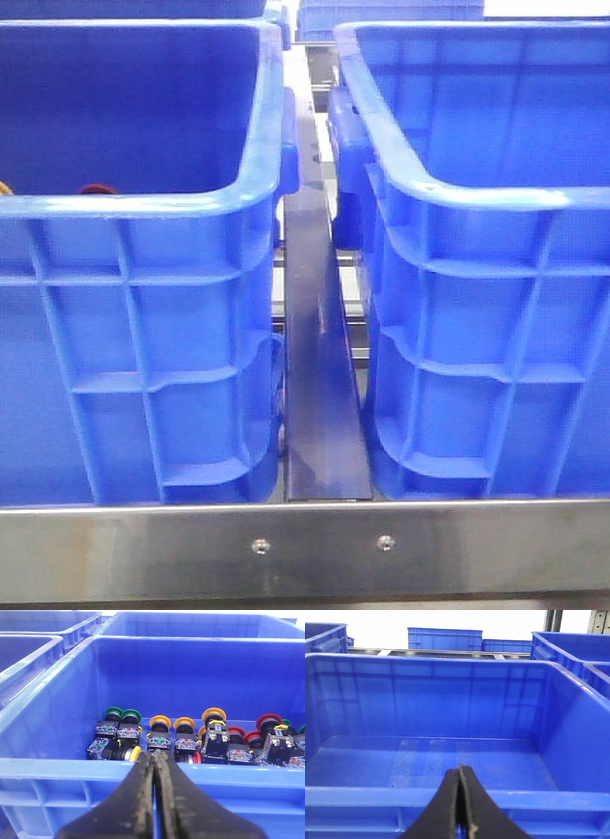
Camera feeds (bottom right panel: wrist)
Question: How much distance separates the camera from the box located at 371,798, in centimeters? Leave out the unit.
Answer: 14.9

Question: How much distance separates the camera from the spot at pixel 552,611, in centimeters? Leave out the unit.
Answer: 115.0

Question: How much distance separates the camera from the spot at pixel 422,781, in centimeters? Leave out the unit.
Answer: 37.0

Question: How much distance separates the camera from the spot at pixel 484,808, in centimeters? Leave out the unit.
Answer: 8.0

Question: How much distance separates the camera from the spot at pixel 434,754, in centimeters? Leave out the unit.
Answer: 42.7

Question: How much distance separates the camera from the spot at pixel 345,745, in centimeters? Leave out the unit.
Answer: 44.0

